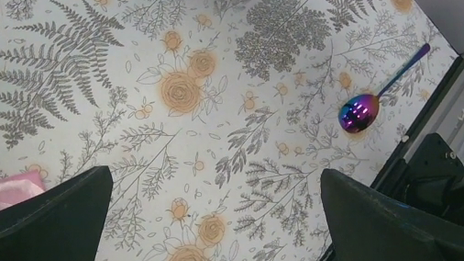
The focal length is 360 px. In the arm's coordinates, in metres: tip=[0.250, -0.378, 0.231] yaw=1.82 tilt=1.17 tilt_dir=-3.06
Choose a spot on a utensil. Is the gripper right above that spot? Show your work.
Utensil: pixel (359, 111)
Spot straight below the gripper: (134, 204)
Error right in the image ≈ 0.251 m
Error up in the image ≈ 0.115 m
Image right, in the arm's axes = (cos(yaw), sin(yaw)) = (cos(1.82), sin(1.82)) = (-0.247, 0.969)
Image up, in the arm's axes = (-sin(yaw), cos(yaw)) = (-0.969, -0.247)
Move = error right × image right + error up × image up = 0.251 × (-0.247, 0.969) + 0.115 × (-0.969, -0.247) = (-0.173, 0.215) m
Goal = tip + move = (0.250, -0.378) + (-0.173, 0.215) = (0.077, -0.163) m
Distance to move = √((-0.173)² + 0.215²) = 0.276 m
Lined up (within 0.02 m)? 0.276 ≥ 0.02, so no
